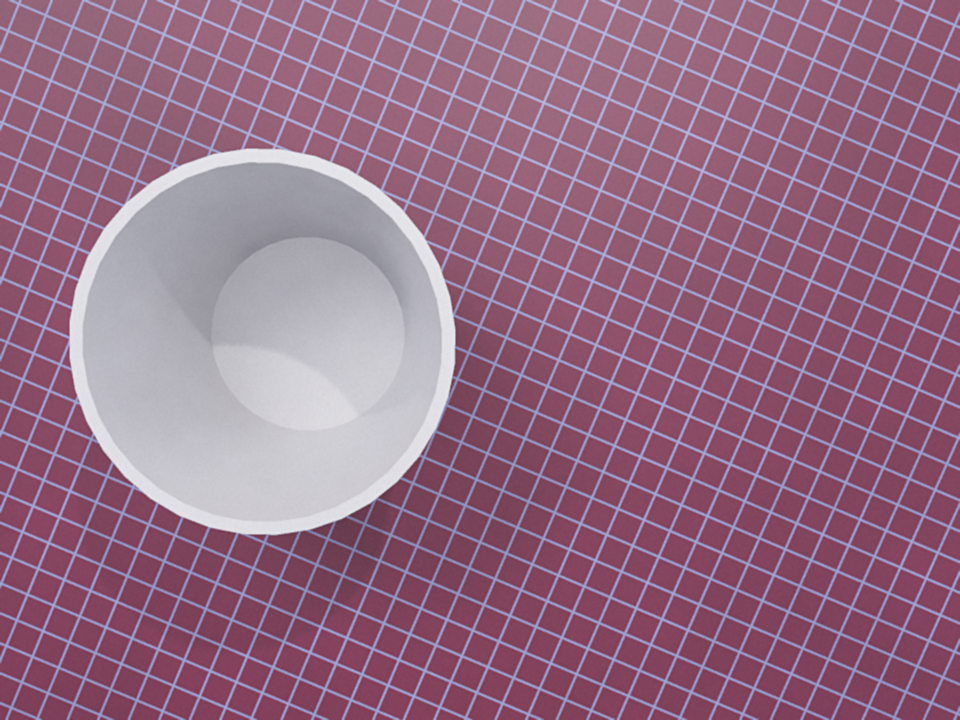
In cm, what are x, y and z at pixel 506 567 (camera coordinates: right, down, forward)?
(0.8, 6.2, 36.1)

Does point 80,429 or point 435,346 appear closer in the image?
point 435,346

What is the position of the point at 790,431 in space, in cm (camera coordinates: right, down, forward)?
(9.3, 2.1, 35.8)

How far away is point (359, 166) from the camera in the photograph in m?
0.355

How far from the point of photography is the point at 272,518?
0.283 meters

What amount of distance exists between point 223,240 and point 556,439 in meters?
0.113

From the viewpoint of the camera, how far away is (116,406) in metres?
0.289

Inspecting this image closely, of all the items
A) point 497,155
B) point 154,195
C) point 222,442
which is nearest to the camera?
point 154,195

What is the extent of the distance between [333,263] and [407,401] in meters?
0.060

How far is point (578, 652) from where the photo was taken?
1.187 ft

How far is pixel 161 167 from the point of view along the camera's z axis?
1.163 feet

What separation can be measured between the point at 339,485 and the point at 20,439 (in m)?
0.120

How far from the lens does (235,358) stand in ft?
1.159

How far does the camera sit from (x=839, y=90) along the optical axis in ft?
1.159

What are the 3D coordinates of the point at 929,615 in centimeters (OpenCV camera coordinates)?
(13.5, 7.7, 36.1)

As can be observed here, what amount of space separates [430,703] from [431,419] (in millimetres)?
122

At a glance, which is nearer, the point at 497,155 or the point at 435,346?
the point at 435,346

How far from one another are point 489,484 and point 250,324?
8.5 centimetres

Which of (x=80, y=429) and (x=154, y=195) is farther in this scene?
(x=80, y=429)

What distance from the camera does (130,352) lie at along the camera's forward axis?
303 millimetres

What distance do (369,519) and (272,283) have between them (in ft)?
0.250

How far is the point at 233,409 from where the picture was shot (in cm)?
34.6

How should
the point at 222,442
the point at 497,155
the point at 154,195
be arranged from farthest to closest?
the point at 497,155 > the point at 222,442 > the point at 154,195
